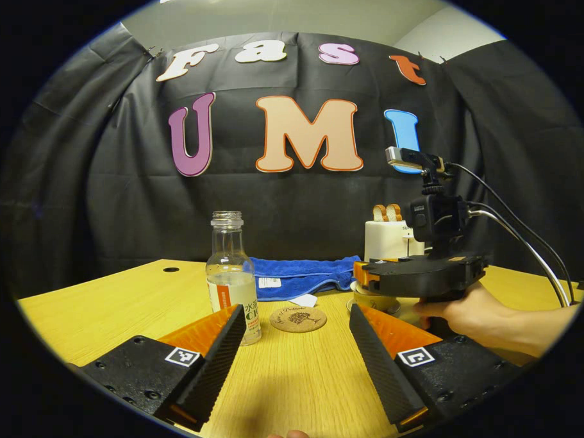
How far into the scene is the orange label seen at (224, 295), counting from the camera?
Close to 21.2 cm.

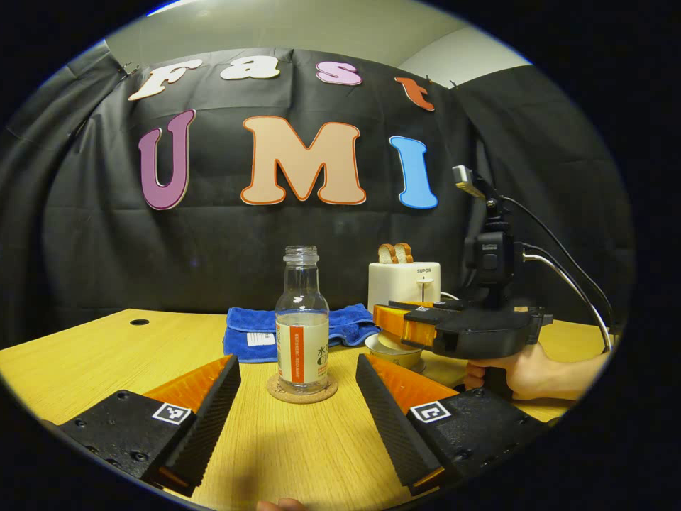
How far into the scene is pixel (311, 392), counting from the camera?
Close to 22.6 cm.

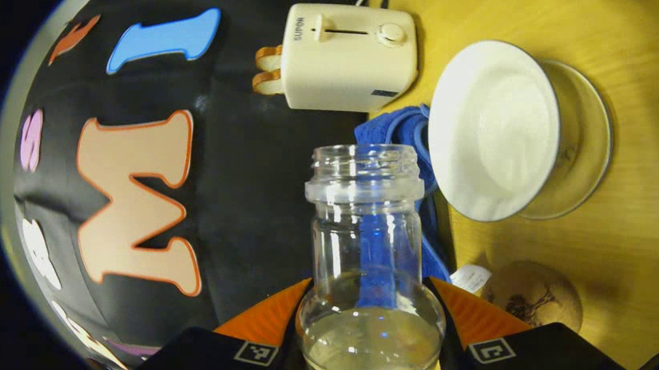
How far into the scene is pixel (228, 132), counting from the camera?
Close to 43.7 cm.

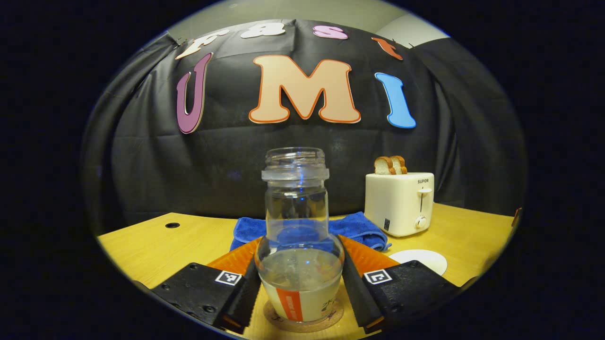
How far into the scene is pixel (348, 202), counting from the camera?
Close to 48.9 cm.

